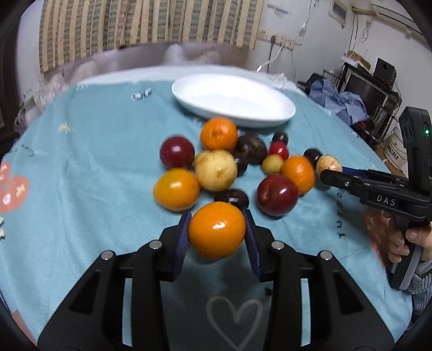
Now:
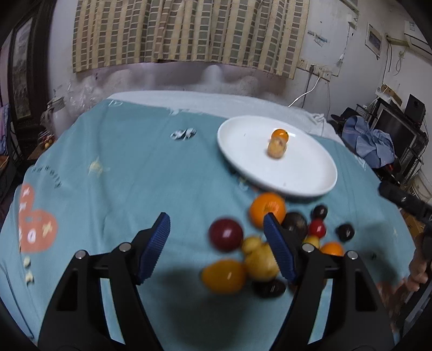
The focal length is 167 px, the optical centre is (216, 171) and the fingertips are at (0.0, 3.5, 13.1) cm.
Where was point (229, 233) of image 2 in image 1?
[178, 148]
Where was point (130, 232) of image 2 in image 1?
[90, 169]
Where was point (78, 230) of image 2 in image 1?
[46, 178]
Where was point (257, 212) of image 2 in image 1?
[206, 133]
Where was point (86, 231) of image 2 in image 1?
[54, 178]
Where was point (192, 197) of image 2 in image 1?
[148, 134]
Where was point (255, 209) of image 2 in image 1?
[205, 132]
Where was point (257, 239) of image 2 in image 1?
[207, 151]
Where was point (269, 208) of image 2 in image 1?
[218, 129]
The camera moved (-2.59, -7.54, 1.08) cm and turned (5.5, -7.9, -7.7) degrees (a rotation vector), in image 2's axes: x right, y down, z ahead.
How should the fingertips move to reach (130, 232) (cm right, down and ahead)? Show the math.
In image 1: (90, 169)
Lens distortion: too large to triangulate
Estimated depth ~ 16.6 cm
Right of the camera ~ -9.9 cm
Down from the camera ~ 7.2 cm
From the fingertips = (right, down, depth) - fingertips = (-9.9, 7.2, 16.6) - (0.0, 3.5, 13.1) = (-9.9, 3.7, 3.5) cm
Between the fingers? no
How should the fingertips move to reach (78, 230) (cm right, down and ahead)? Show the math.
In image 1: (46, 178)
Lens distortion: too large to triangulate
Estimated depth ~ 14.3 cm
Right of the camera ~ -17.0 cm
Down from the camera ~ 7.3 cm
From the fingertips = (right, down, depth) - fingertips = (-17.0, 7.3, 14.3) - (0.0, 3.5, 13.1) = (-17.0, 3.8, 1.2) cm
Between the fingers? no
